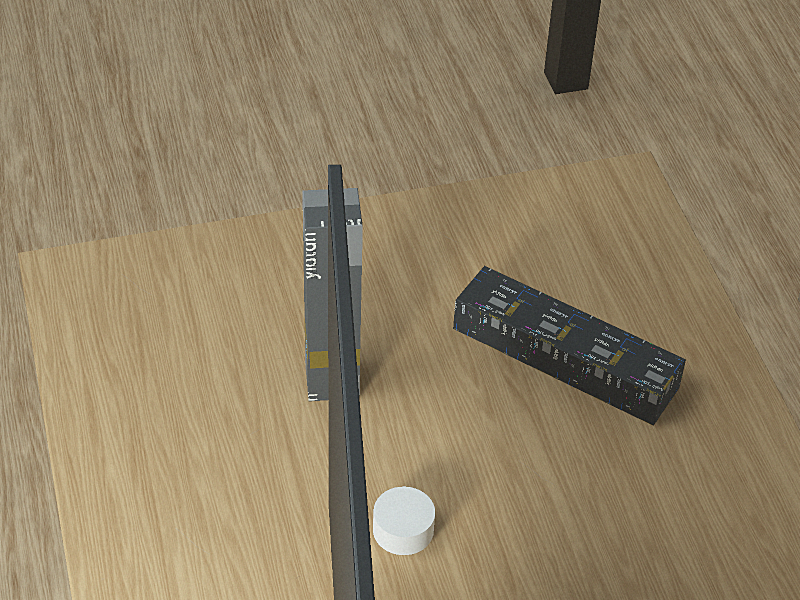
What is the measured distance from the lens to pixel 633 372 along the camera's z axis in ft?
4.656

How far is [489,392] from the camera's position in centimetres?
145.1

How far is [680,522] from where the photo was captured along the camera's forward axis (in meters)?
1.365

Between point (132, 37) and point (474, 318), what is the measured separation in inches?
70.20

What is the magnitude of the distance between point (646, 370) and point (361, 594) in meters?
0.658

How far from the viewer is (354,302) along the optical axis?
1.353m

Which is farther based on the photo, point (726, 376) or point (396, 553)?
point (726, 376)

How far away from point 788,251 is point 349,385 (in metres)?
1.991

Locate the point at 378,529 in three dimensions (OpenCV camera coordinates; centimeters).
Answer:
(-1.7, 17.9, 132.8)

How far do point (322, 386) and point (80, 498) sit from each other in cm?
21.9

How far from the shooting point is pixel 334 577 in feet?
3.807

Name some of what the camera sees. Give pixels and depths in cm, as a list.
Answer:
- cap [403, 520]: 132.7 cm

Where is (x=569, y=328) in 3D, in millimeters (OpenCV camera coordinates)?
(145, 24, 1451)

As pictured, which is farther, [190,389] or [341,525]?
[190,389]

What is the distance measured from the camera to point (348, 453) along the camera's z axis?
866 mm

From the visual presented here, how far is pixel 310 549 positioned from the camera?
1.336m

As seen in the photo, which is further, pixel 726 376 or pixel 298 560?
pixel 726 376

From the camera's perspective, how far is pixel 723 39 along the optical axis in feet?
10.310
